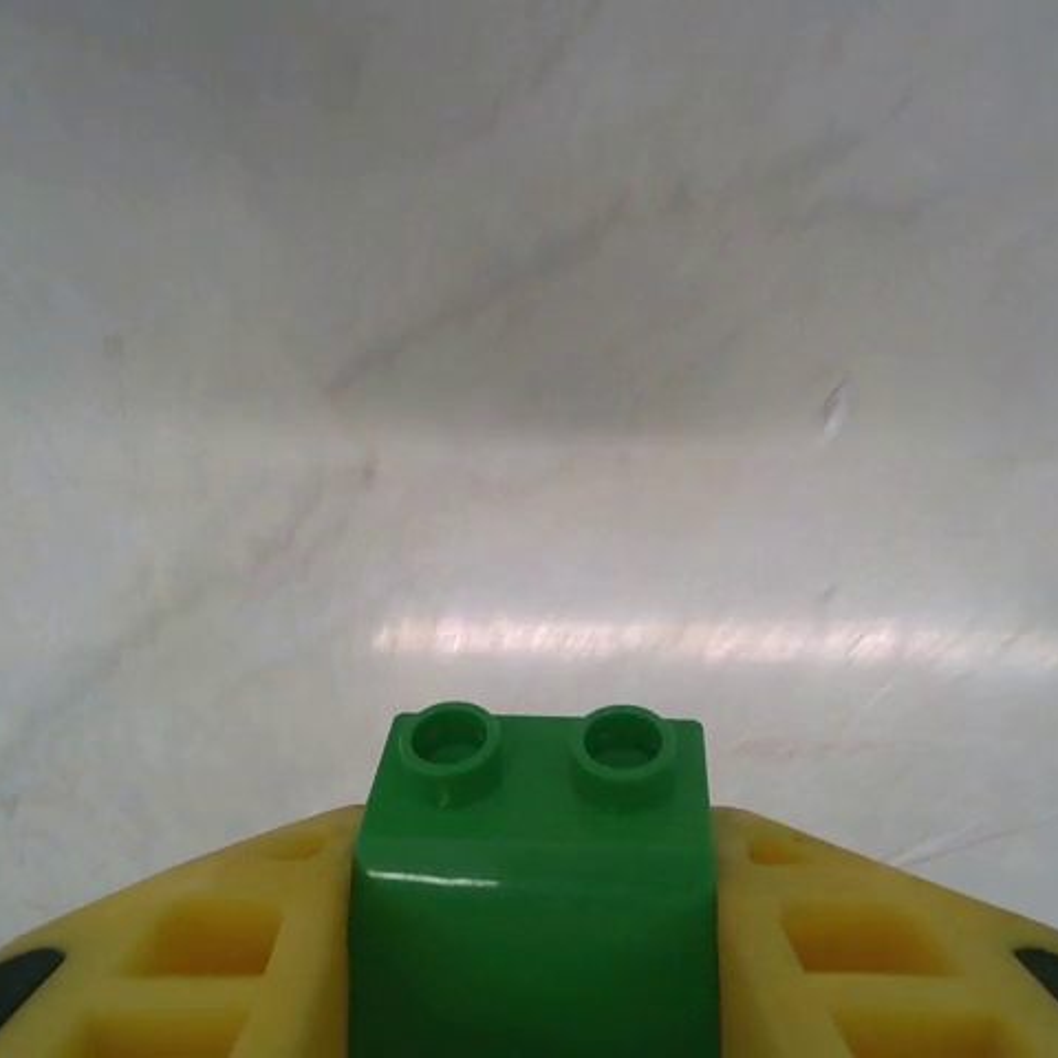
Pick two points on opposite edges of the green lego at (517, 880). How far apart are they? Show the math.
Actual size ~ 3.1 cm
Edge pixels: (353, 880), (715, 880)
Apparent size = 715 - 353 = 362 px
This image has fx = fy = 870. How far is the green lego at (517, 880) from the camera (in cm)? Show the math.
Distance from the camera = focal length * actual size / apparent size = 870 * 3.1 / 362 = 7.5 cm
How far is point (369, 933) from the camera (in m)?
0.073
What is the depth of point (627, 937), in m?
0.073
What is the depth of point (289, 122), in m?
0.152
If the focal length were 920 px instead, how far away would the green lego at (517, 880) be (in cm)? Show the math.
Distance from the camera = focal length * actual size / apparent size = 920 * 3.1 / 362 = 7.9 cm
